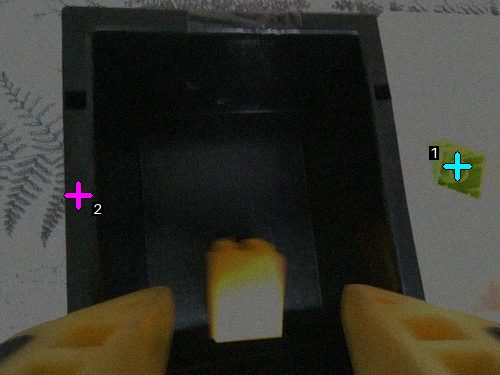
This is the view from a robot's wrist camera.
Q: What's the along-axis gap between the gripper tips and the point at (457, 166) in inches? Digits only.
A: 4.2
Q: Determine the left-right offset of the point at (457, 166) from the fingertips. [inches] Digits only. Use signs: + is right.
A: 5.0
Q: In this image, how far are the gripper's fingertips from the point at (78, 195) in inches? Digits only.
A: 2.6
